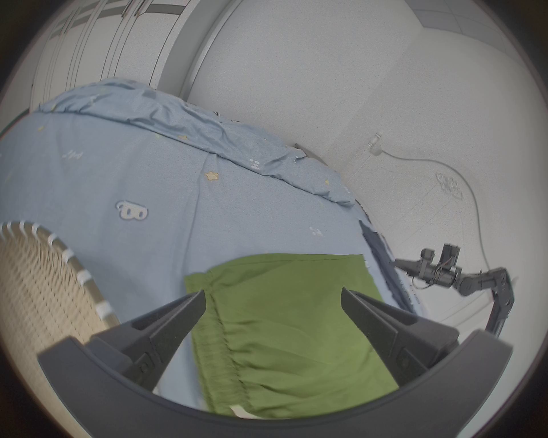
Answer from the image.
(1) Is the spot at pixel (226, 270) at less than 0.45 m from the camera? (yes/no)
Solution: yes
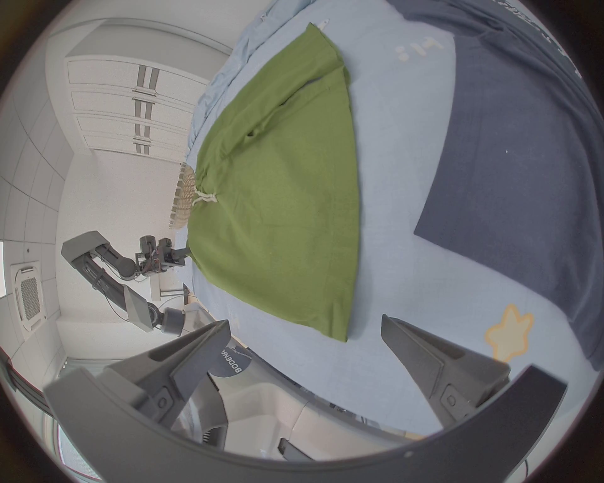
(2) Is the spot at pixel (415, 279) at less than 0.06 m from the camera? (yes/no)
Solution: no
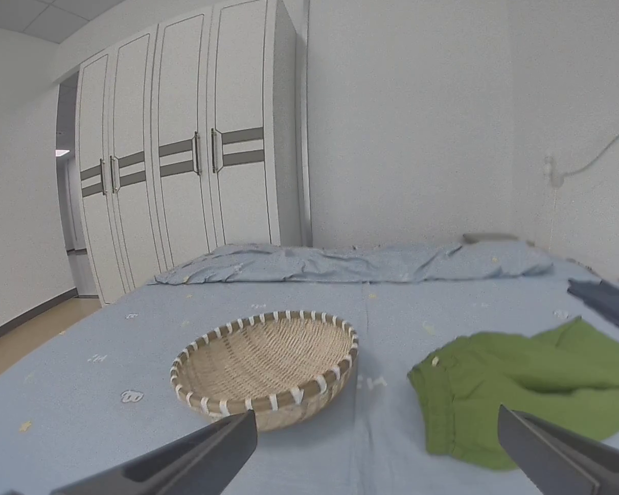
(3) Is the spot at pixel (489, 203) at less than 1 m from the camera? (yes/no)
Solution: no
